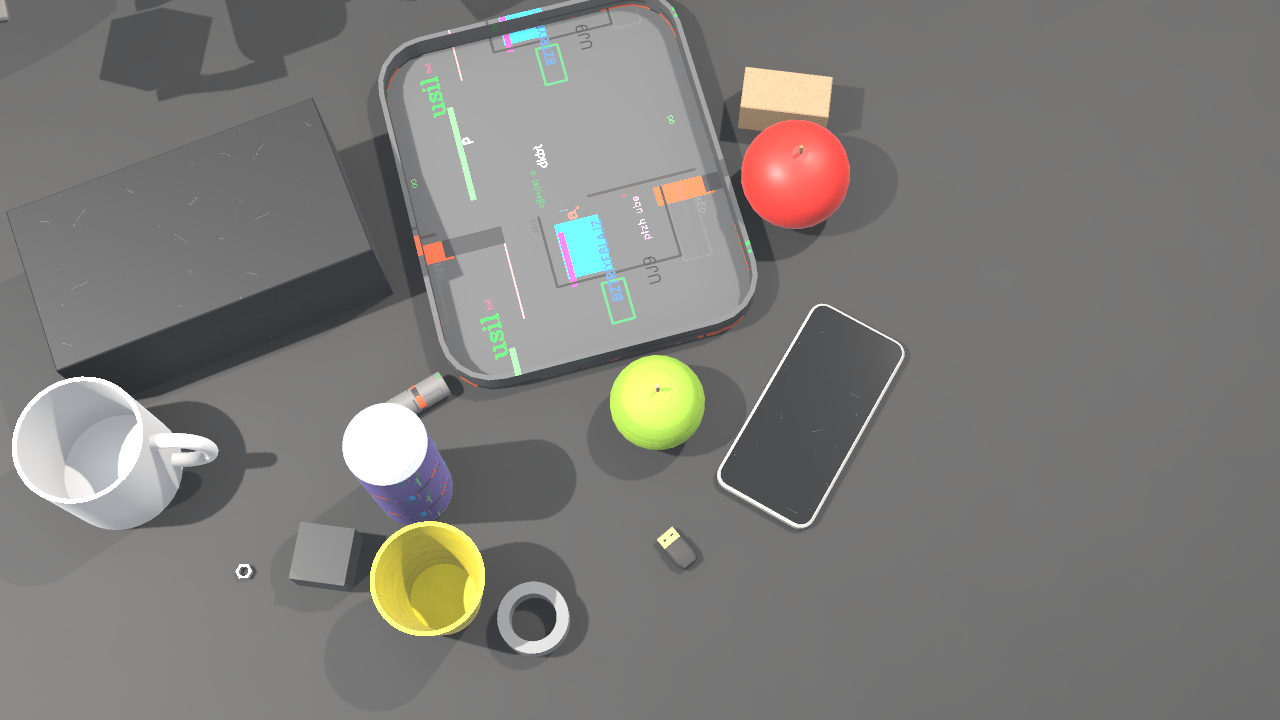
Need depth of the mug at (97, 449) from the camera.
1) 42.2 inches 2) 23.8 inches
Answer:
1
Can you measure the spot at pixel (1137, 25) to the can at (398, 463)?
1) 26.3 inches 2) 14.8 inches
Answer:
1
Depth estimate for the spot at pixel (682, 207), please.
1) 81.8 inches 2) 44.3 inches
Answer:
2
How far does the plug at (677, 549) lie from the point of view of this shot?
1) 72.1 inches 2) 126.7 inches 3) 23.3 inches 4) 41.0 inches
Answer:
4
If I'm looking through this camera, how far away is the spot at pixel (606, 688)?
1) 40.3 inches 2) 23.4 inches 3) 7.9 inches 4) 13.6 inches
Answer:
1
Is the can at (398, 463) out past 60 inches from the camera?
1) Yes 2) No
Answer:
2
